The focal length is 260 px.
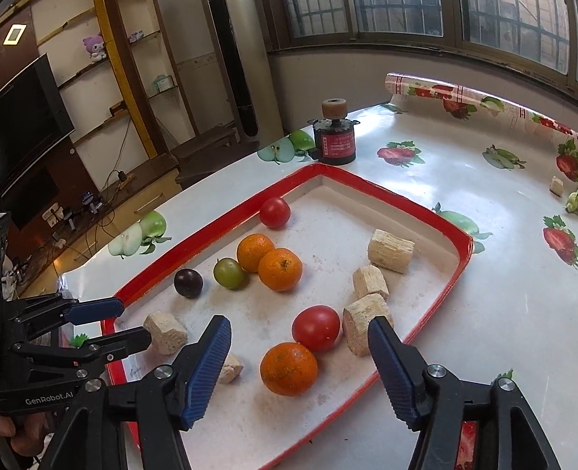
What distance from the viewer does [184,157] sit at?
4.460ft

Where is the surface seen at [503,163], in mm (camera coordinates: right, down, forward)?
(349, -126, 307)

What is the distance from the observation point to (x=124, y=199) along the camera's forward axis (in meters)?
1.463

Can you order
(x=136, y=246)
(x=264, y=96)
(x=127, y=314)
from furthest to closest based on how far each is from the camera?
(x=264, y=96) > (x=136, y=246) > (x=127, y=314)

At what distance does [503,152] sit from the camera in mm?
331

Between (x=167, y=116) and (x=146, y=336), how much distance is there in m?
2.035

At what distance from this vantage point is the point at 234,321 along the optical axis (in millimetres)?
206

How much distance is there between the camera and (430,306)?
0.178 m

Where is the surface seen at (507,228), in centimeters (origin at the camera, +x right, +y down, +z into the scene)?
(24.4, -1.2, 21.6)

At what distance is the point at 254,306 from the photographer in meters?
0.213

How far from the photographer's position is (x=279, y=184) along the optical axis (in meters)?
0.292

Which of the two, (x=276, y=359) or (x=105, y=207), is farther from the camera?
(x=105, y=207)

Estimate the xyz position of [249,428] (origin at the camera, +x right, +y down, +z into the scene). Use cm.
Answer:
(-2.8, 13.0, 13.9)

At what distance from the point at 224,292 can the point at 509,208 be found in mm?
345

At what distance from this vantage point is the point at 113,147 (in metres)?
1.588

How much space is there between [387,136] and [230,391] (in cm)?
43.5

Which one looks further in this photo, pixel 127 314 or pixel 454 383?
pixel 127 314

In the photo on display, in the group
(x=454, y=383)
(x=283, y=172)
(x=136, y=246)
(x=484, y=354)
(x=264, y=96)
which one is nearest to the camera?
(x=454, y=383)

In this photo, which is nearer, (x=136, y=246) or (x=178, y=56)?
(x=136, y=246)

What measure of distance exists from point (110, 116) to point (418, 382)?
7.101ft

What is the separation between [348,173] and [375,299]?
0.527 ft

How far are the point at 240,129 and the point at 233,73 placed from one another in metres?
0.479

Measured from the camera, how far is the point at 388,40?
1.114 metres
